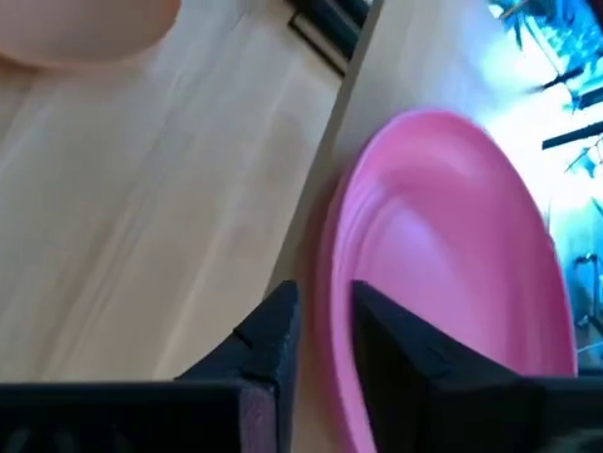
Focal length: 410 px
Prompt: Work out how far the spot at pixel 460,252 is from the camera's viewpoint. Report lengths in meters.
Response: 0.222 m

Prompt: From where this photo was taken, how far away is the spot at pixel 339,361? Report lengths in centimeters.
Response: 13.2 cm

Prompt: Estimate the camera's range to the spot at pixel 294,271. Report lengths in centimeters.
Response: 15.5 cm

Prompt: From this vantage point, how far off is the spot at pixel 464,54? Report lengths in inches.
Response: 11.8 in

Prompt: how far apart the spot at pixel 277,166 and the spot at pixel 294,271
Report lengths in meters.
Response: 0.211 m

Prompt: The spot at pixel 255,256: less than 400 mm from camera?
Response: yes

